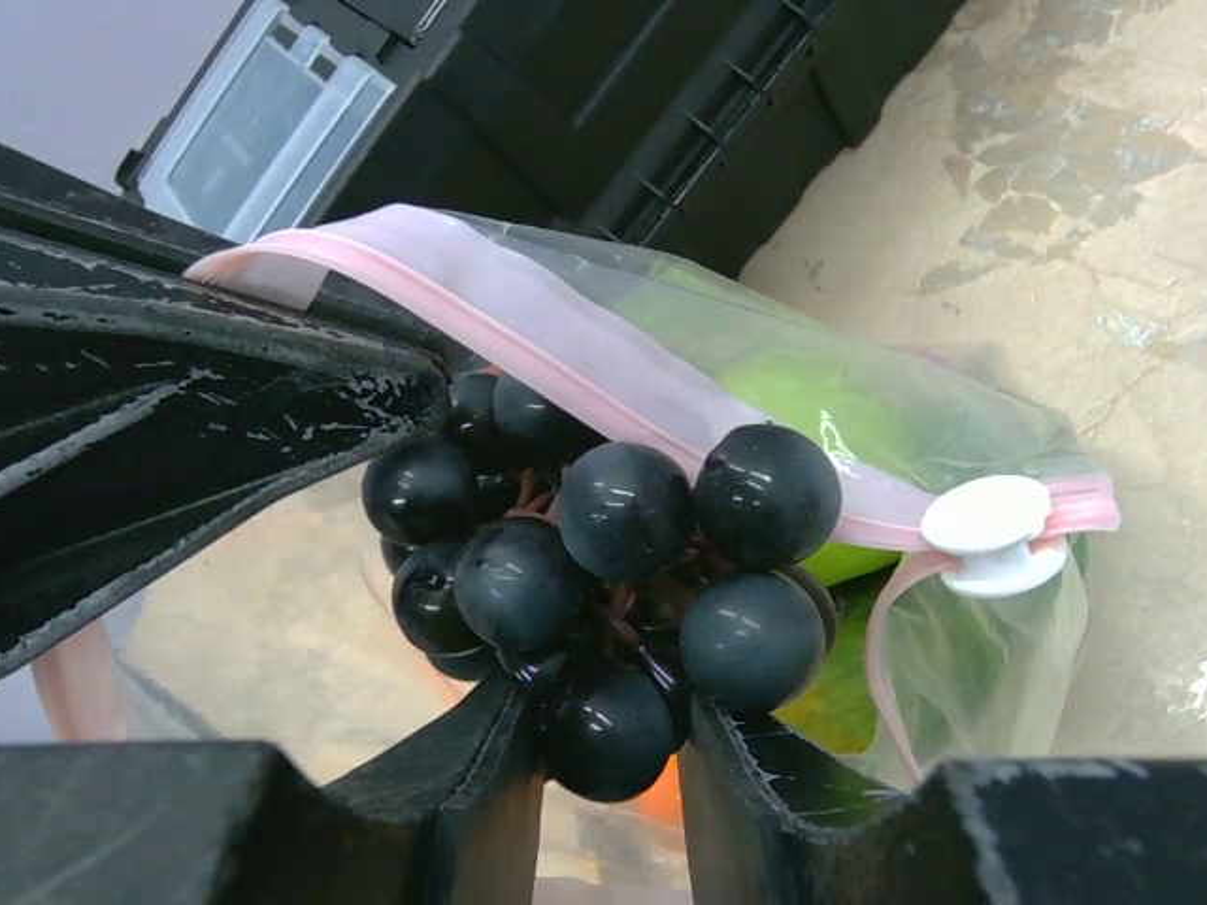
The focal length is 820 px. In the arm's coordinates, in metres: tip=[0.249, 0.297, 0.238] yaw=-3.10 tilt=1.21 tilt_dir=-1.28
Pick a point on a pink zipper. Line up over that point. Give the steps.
Pink zipper: pixel (564, 340)
Spot straight below the gripper: (610, 664)
Gap right in the image: about 0.024 m (measured in the arm's xy plane; from this camera angle, the point appears left of the landing spot)
Gap up in the image: about 0.034 m
Image right, in the arm's axes = (cos(yaw), sin(yaw)) = (cos(-3.10), sin(-3.10)) = (-0.999, -0.042)
Image up, in the arm's axes = (-sin(yaw), cos(yaw)) = (0.042, -0.999)
Move = gap right * image right + gap up * image up = 0.024 * (-0.999, -0.042) + 0.034 * (0.042, -0.999) = (-0.023, -0.035) m
New position = tip + move = (0.249, 0.297) + (-0.023, -0.035) = (0.226, 0.262) m
Distance to move = sqrt((-0.023)^2 + (-0.035)^2) = 0.042 m
Lined up before the move (within 0.02 m)? 0.042 >= 0.02, so no
